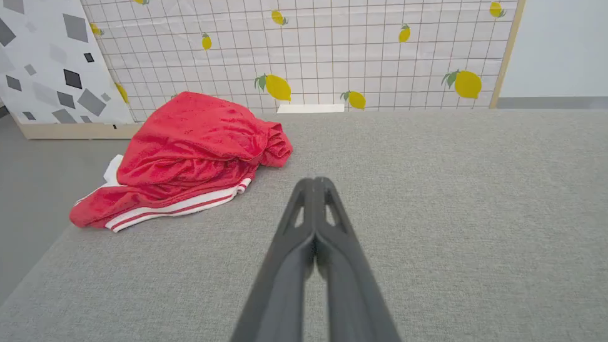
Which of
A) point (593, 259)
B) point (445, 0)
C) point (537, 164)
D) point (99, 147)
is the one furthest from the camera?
point (99, 147)

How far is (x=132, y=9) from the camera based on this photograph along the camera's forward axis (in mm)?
882

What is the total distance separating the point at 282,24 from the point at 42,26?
790 millimetres

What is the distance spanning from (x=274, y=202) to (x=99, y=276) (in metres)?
0.17

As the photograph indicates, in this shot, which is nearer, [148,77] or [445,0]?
[445,0]

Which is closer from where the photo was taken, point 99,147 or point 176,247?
point 176,247

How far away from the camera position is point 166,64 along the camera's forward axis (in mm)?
979

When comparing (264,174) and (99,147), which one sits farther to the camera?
(99,147)

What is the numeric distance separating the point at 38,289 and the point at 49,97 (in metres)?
1.17

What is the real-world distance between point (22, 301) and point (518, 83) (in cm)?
137.5

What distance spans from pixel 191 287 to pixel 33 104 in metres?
1.35

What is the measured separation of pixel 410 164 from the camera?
0.35 m

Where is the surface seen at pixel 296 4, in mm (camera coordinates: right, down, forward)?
(-20, -464, 831)

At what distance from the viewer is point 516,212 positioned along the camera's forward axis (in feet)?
0.92

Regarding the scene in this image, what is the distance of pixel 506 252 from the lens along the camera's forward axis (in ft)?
0.82

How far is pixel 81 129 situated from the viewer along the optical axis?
3.896 ft

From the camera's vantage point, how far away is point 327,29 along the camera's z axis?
86.1 cm

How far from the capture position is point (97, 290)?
262 mm

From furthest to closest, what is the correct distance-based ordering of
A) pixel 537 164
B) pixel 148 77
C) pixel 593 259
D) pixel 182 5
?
pixel 148 77
pixel 182 5
pixel 537 164
pixel 593 259

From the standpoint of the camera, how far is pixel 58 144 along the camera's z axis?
4.014ft

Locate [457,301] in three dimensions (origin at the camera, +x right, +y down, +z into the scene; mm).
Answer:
(113, 96, 223)

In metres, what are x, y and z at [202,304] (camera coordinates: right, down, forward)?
(-0.080, 0.106, 0.241)

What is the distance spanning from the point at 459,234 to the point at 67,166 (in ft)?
4.26
